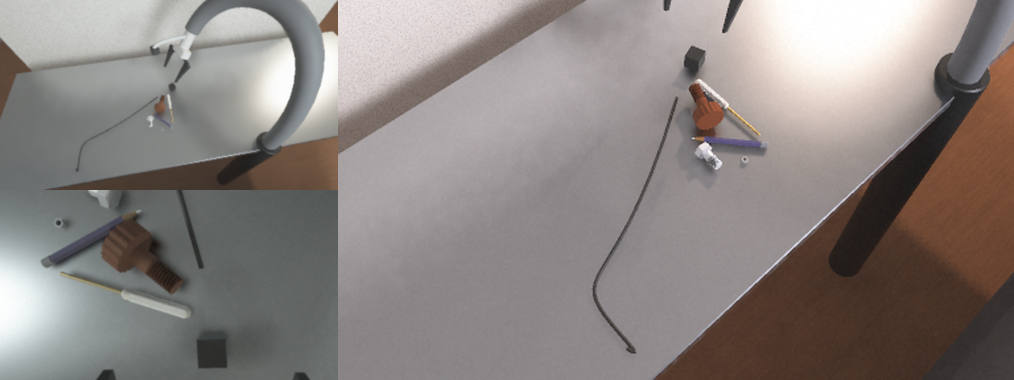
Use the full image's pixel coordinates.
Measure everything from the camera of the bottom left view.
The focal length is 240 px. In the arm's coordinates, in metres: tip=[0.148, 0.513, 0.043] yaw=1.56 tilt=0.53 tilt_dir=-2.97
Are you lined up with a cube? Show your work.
Cube: at (211, 351)
Going straight down, the gripper lands at: (213, 342)
Error right in the picture ≈ -0.002 m
Error up in the picture ≈ -0.008 m
Picture right, in the arm's axes = (cos(yaw), sin(yaw)) = (cos(1.56), sin(1.56)) = (0.011, 1.000)
Picture up, in the arm's axes = (-sin(yaw), cos(yaw)) = (-1.000, 0.011)
Move = error right · picture right + error up · picture up = -0.002 · (0.011, 1.000) + (-0.008) · (-1.000, 0.011) = (0.008, -0.002) m
Goal = tip + move = (0.148, 0.513) + (0.008, -0.002) = (0.156, 0.511) m
Distance to move = √(0.008² + (-0.002)²) = 0.008 m
Lined up (within 0.02 m)? 0.008 < 0.02, so yes
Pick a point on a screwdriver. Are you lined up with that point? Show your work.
Screwdriver: at (141, 298)
Going straight down, the gripper lands at: (213, 342)
Error right in the picture ≈ -0.075 m
Error up in the picture ≈ 0.039 m
Picture right, in the arm's axes = (cos(yaw), sin(yaw)) = (cos(1.56), sin(1.56)) = (0.011, 1.000)
Picture up, in the arm's axes = (-sin(yaw), cos(yaw)) = (-1.000, 0.011)
Move = error right · picture right + error up · picture up = -0.075 · (0.011, 1.000) + 0.039 · (-1.000, 0.011) = (-0.040, -0.075) m
Goal = tip + move = (0.148, 0.513) + (-0.040, -0.075) = (0.108, 0.438) m
Distance to move = √((-0.040)² + (-0.075)²) = 0.085 m
Lined up (within 0.02 m)? 0.085 ≥ 0.02, so no
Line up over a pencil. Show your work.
Pencil: at (85, 240)
Going straight down, the gripper lands at: (213, 342)
Error right in the picture ≈ -0.135 m
Error up in the picture ≈ 0.098 m
Picture right, in the arm's axes = (cos(yaw), sin(yaw)) = (cos(1.56), sin(1.56)) = (0.011, 1.000)
Picture up, in the arm's axes = (-sin(yaw), cos(yaw)) = (-1.000, 0.011)
Move = error right · picture right + error up · picture up = -0.135 · (0.011, 1.000) + 0.098 · (-1.000, 0.011) = (-0.099, -0.134) m
Goal = tip + move = (0.148, 0.513) + (-0.099, -0.134) = (0.049, 0.379) m
Distance to move = √((-0.099)² + (-0.134)²) = 0.167 m
Lined up before moving (within 0.02 m)? 0.167 ≥ 0.02, so no
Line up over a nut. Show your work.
Nut: at (57, 222)
Going straight down, the gripper lands at: (213, 342)
Error right in the picture ≈ -0.172 m
Error up in the picture ≈ 0.119 m
Picture right, in the arm's axes = (cos(yaw), sin(yaw)) = (cos(1.56), sin(1.56)) = (0.011, 1.000)
Picture up, in the arm's axes = (-sin(yaw), cos(yaw)) = (-1.000, 0.011)
Move = error right · picture right + error up · picture up = -0.172 · (0.011, 1.000) + 0.119 · (-1.000, 0.011) = (-0.121, -0.171) m
Goal = tip + move = (0.148, 0.513) + (-0.121, -0.171) = (0.027, 0.342) m
Distance to move = √((-0.121)² + (-0.171)²) = 0.209 m
Lined up before moving (within 0.02 m)? 0.209 ≥ 0.02, so no
